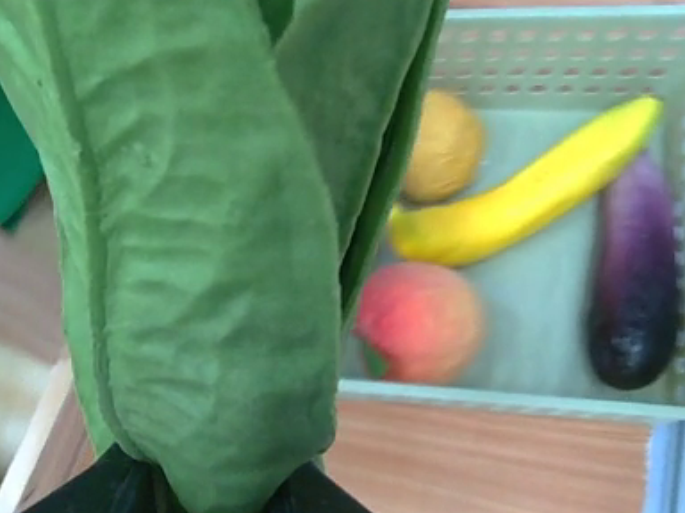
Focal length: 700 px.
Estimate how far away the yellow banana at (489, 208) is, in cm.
38.8
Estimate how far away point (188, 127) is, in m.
0.079
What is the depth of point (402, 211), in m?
0.404
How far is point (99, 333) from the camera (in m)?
0.099
